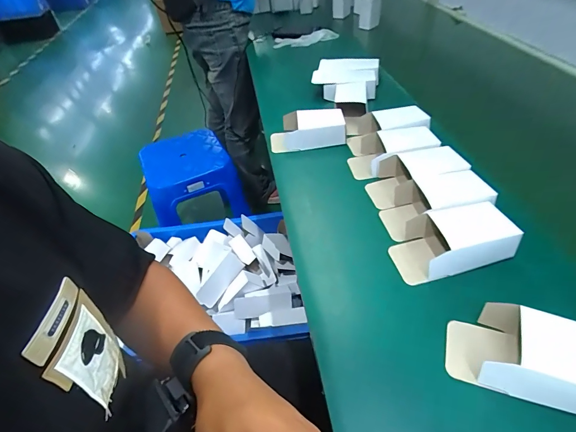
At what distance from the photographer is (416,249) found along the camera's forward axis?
43.2cm

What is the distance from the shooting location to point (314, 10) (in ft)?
4.478

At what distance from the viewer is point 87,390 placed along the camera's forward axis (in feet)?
0.757

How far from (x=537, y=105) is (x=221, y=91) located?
3.678 ft

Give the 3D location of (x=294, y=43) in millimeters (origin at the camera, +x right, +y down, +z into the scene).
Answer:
(23, -574, 1064)

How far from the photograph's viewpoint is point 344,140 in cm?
61.6

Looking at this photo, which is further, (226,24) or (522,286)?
(226,24)

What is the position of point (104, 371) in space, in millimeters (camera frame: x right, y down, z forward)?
(-145, 123, 253)

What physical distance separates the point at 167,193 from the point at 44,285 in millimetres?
914

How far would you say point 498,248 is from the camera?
0.390 m

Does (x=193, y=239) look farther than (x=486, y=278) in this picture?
Yes

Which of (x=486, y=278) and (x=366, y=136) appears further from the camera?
(x=366, y=136)

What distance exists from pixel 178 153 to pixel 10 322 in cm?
104.8

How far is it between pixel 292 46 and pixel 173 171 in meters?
0.583

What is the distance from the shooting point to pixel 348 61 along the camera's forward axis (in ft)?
2.651

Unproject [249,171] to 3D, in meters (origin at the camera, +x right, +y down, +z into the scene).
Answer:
(-0.178, -0.207, 1.493)

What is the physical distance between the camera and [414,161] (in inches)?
21.18

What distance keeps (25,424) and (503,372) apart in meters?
0.373

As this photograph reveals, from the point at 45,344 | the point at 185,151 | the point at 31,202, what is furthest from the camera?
the point at 185,151

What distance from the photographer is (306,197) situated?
1.764 feet

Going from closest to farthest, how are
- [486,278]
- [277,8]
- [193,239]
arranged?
[486,278] < [193,239] < [277,8]

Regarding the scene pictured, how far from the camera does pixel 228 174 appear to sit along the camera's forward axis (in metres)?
1.164

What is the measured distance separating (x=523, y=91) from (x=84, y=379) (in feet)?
4.652
